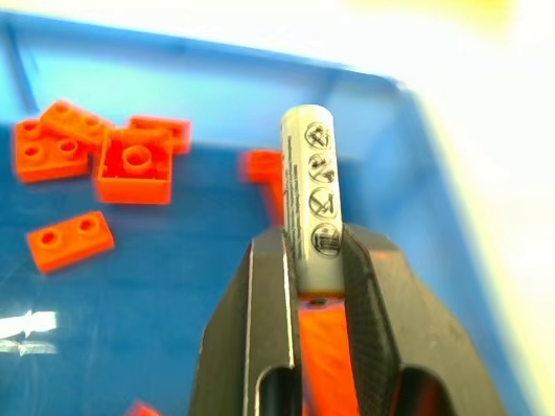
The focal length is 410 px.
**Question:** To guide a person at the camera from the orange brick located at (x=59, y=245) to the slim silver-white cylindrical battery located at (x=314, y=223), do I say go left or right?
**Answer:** Right

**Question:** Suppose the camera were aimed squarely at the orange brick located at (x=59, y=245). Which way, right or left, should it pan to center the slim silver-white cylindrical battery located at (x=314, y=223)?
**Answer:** Right

